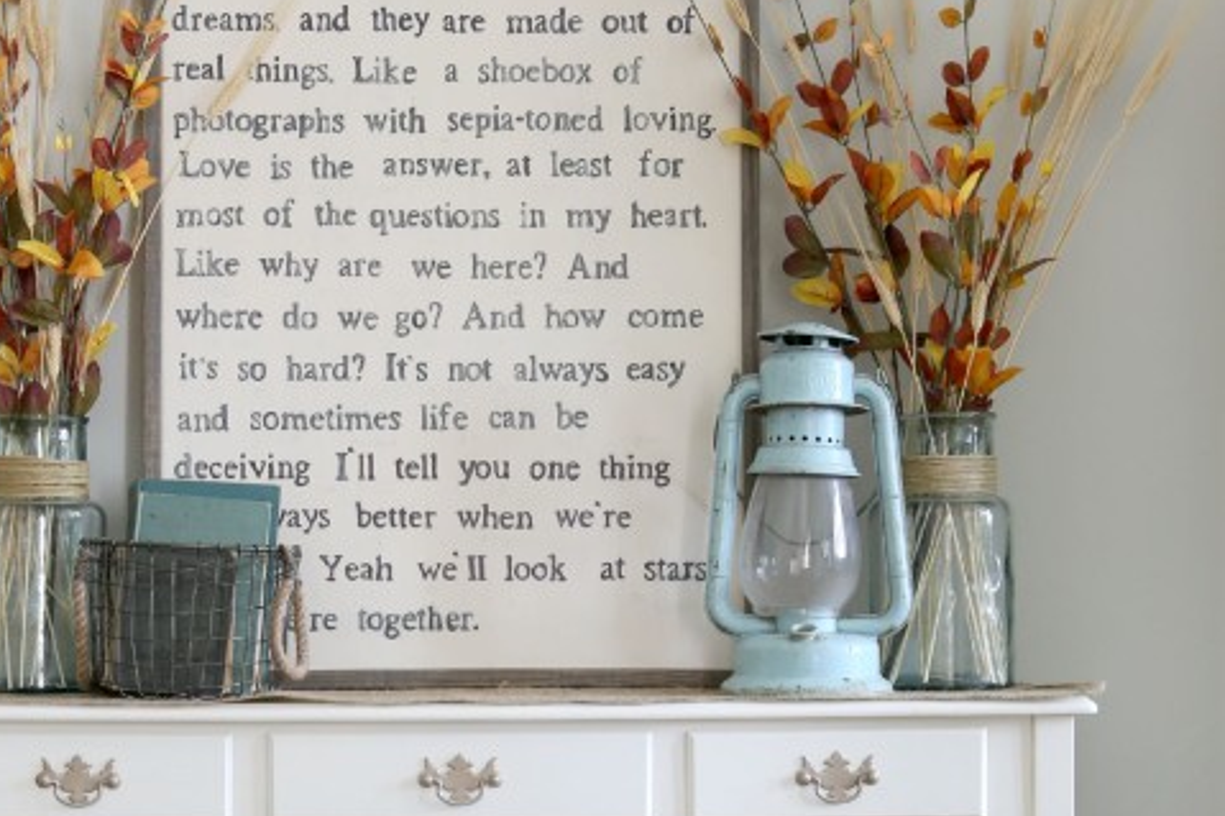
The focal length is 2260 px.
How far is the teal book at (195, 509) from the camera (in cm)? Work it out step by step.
Edges: (129, 511), (280, 518)
Physical size ≈ 18.0 cm
Size in the image = √((280 − 129)² + (518 − 511)²) = 151 px
Distance from the camera = focal length × physical size / size in the image = 2260 × 18.0 / 151 = 269.4 cm
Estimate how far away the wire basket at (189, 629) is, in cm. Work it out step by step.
Edges: (73, 621), (306, 621)
Physical size ≈ 26.5 cm
Size in the image = 306 − 73 = 233 px
Distance from the camera = focal length × physical size / size in the image = 2260 × 26.5 / 233 = 257.0 cm
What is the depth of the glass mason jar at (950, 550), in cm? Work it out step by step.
Edges: (950, 413), (948, 691)
Physical size ≈ 33.8 cm
Size in the image = √((950 − 948)² + (691 − 413)²) = 278 px
Distance from the camera = focal length × physical size / size in the image = 2260 × 33.8 / 278 = 274.8 cm
